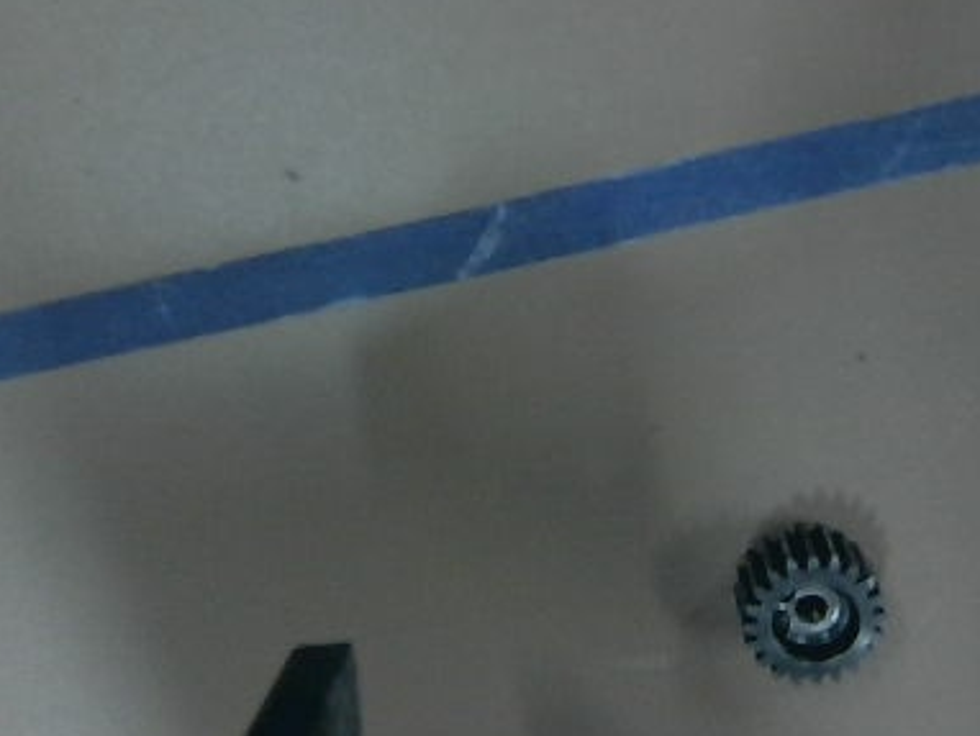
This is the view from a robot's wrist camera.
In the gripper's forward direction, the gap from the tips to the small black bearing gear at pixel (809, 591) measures 2.2cm.
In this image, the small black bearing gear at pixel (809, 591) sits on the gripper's right.
